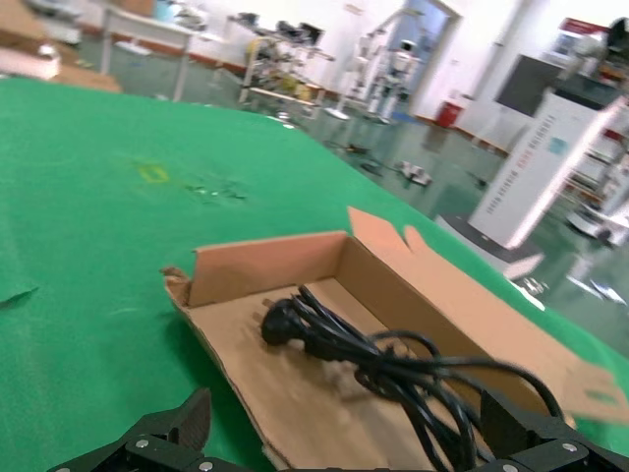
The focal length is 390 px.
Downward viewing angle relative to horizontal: 27 deg
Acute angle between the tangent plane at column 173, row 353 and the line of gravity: 90 deg
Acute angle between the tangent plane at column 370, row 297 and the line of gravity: 8 deg
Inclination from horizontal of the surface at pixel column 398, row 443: 2 deg
